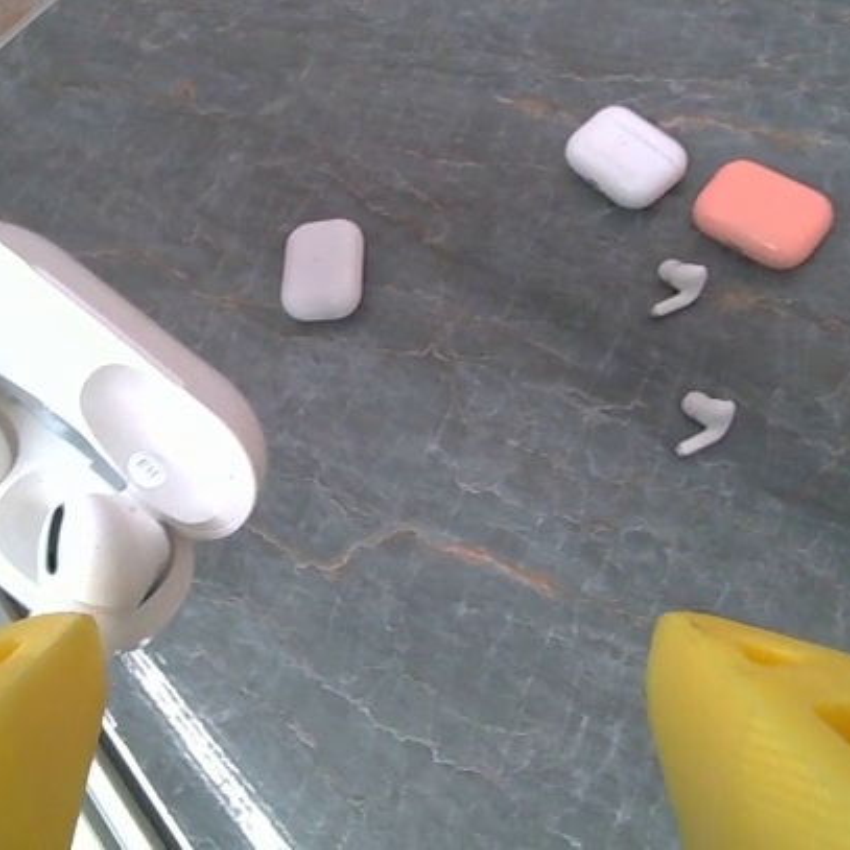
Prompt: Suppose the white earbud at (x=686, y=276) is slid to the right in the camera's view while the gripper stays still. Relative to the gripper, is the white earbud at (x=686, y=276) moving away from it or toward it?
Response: away from it

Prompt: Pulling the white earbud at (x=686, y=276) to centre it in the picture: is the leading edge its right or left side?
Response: left

